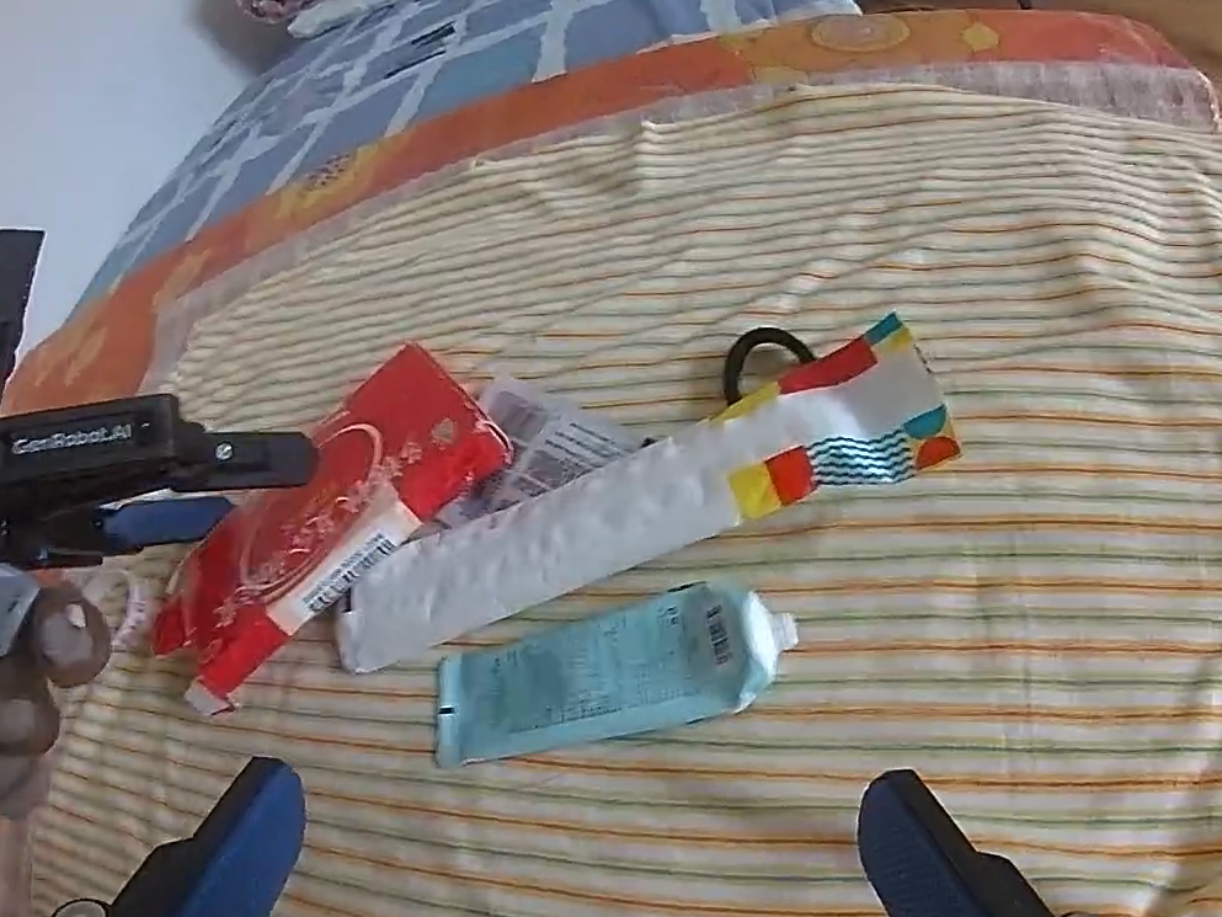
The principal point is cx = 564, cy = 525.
<question>Where is the teal packet located with respect to the camera? Answer as x, y, z in centimetres, with axes x right, y down, z forward.</question>
<answer>[3.1, 2.5, 19.5]</answer>
<question>position of the candy wrapper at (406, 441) wrt camera, x right, y down, z forward, units centimetres?</question>
<answer>[-5.8, -4.0, 25.9]</answer>
